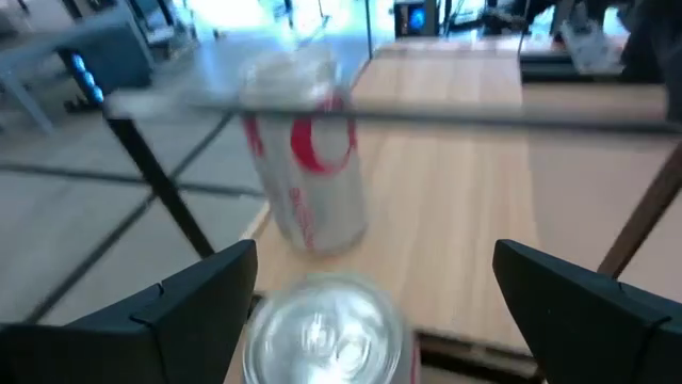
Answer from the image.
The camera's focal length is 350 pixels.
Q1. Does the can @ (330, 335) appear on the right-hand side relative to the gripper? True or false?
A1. false

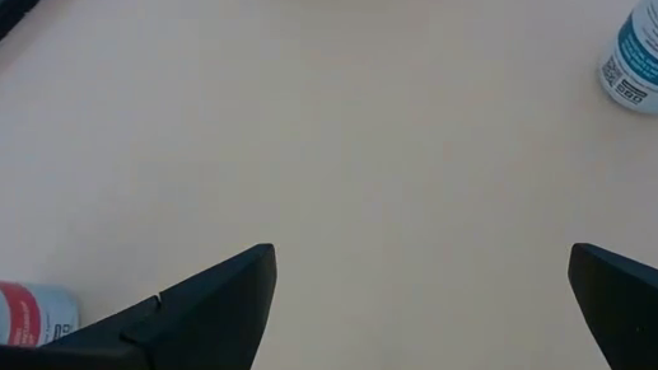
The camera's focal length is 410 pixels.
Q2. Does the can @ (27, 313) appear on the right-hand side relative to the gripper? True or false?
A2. false

